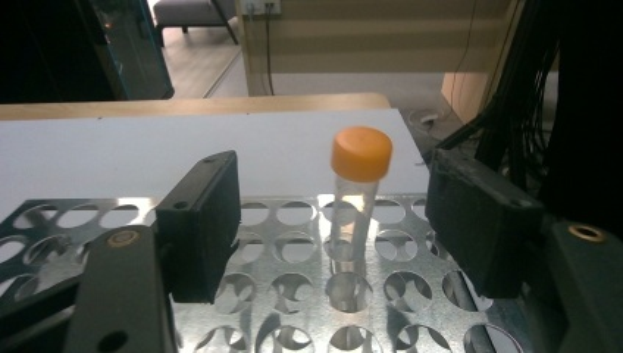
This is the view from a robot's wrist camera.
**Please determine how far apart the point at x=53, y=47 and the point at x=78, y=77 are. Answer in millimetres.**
131 mm.

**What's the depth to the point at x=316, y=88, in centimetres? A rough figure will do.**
219 cm.

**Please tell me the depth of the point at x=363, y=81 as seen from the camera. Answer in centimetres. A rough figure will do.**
230 cm.

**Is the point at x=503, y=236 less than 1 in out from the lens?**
Nope.

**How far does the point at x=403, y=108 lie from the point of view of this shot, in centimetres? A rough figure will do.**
202 cm.

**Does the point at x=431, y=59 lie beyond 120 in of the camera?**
Nope.

